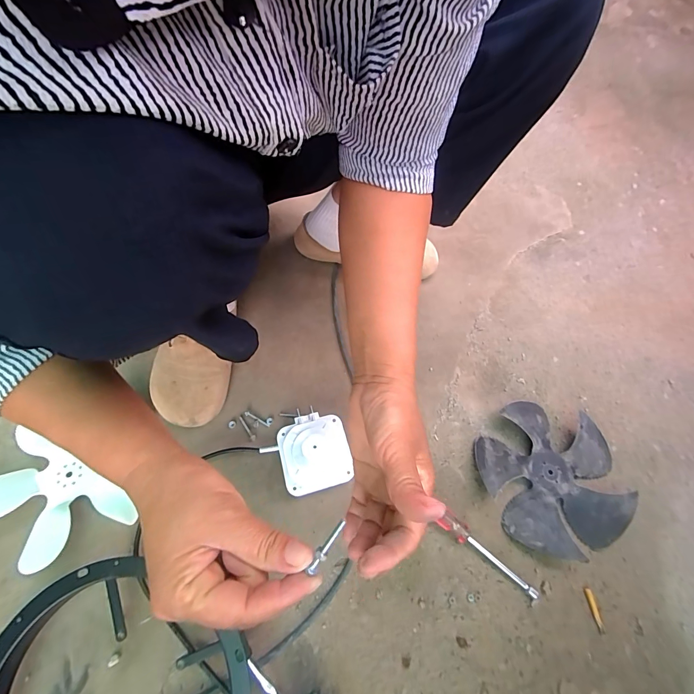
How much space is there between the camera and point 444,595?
408mm

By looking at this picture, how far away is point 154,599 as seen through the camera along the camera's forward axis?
0.20m

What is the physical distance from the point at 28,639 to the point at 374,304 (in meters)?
0.45

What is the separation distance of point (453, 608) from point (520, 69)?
52.8 cm

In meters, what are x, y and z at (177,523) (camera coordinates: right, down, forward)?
(-0.098, 0.102, 0.206)

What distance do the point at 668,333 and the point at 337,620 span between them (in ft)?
2.20

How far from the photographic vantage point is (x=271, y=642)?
0.38m

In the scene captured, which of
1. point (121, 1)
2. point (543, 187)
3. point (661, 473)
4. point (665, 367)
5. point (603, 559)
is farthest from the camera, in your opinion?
point (543, 187)

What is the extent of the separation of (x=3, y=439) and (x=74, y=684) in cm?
28.8

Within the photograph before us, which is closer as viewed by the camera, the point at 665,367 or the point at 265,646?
the point at 265,646

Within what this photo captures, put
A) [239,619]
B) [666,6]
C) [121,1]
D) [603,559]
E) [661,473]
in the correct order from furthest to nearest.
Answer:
[666,6], [661,473], [603,559], [239,619], [121,1]

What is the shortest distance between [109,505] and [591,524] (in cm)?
58.5

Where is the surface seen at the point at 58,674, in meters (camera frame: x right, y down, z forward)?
(-0.286, 0.324, 0.354)

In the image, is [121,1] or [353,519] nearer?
[121,1]

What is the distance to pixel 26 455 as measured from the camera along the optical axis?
433 millimetres

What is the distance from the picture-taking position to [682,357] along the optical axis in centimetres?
57.1

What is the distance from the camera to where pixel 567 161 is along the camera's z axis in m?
0.80

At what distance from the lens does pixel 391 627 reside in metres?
0.39

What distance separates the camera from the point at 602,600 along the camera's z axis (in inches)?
16.34

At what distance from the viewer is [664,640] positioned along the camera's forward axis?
0.40 meters

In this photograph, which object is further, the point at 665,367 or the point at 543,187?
the point at 543,187

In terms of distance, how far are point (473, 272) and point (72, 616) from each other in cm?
71.0

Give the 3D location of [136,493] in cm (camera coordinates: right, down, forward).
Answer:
(-13.3, 9.3, 22.5)
